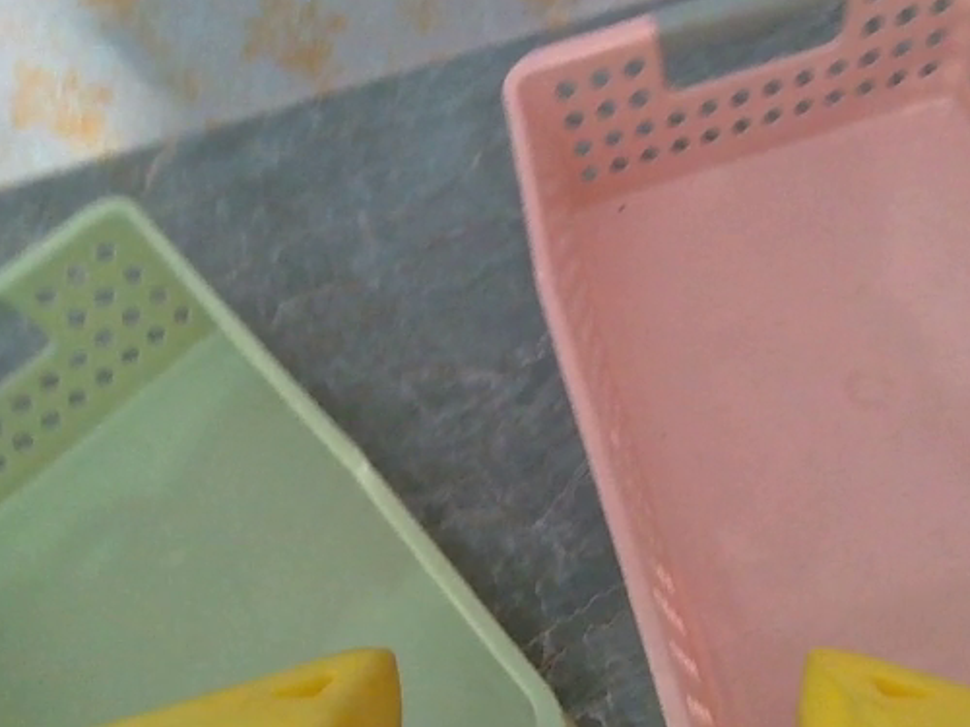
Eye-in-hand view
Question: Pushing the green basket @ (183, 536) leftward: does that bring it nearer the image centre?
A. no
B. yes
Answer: A

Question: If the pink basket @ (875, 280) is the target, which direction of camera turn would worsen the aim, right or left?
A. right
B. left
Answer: B

